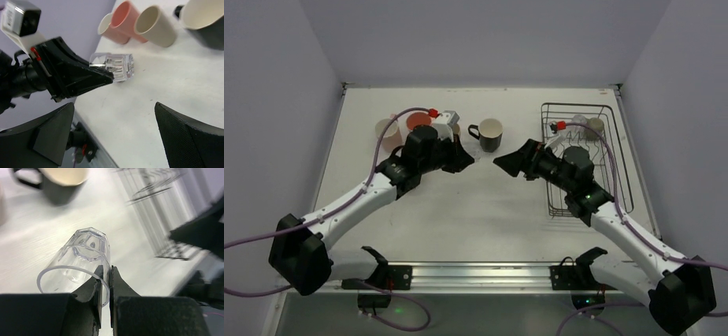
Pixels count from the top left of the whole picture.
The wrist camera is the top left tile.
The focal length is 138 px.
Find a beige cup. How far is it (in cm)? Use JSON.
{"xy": [154, 26], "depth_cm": 32.0}
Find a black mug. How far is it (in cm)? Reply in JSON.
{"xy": [206, 25], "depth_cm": 21.5}
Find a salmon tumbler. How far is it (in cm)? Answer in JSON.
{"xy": [125, 22], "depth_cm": 38.5}
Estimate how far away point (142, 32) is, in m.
0.375
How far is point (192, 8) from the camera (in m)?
0.254
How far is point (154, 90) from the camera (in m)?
0.391
